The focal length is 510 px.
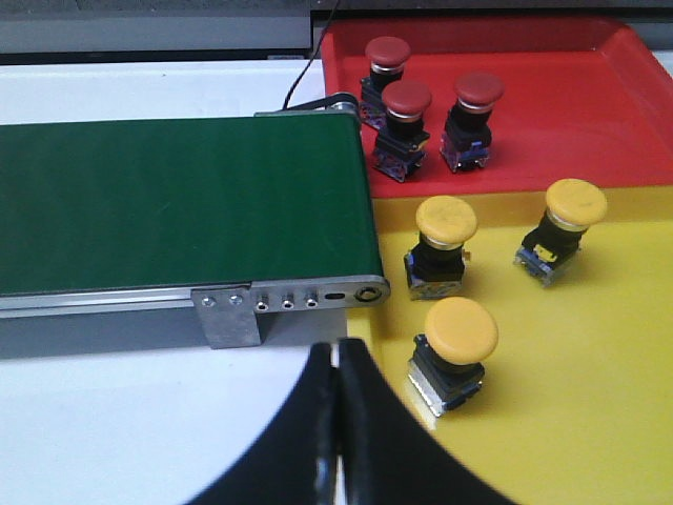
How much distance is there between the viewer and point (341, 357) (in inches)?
4.02

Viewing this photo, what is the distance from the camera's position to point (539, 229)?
1.160 ft

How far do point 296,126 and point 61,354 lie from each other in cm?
22.3

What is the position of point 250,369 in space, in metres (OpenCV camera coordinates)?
(-0.058, 0.084, 0.338)

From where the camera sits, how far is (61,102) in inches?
20.09

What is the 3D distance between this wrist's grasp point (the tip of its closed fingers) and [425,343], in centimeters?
18.2

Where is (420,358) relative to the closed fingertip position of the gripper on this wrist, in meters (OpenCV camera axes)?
(0.046, 0.036, 0.184)

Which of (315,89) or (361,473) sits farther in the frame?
(315,89)

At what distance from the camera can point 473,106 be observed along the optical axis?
15.59 inches

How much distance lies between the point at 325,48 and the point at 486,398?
0.370m

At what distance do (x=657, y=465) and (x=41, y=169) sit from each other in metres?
0.424

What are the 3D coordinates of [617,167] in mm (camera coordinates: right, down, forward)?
(245, -65, 457)

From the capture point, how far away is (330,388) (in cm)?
9.0

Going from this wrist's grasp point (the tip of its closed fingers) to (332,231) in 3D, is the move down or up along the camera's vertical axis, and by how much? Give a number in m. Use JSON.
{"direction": "up", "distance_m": 0.038}

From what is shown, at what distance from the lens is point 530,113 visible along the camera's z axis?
505mm

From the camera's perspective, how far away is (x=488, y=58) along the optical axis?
56.3cm

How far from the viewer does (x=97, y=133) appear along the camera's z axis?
0.371m

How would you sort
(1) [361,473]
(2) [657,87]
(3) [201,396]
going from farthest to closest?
(2) [657,87]
(3) [201,396]
(1) [361,473]

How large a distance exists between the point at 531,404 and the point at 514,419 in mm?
15

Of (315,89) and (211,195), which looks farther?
(315,89)

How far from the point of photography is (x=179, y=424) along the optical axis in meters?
0.315

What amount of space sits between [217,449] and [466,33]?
46.9 cm

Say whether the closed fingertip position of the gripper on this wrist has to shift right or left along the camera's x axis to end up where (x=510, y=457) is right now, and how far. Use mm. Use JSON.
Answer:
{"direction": "right", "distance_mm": 98}

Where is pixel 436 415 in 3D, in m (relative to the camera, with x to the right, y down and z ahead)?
(0.059, 0.105, 0.313)

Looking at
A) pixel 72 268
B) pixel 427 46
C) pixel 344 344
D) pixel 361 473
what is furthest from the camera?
pixel 427 46

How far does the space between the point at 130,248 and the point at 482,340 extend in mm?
207

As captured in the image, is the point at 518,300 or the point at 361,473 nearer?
the point at 361,473
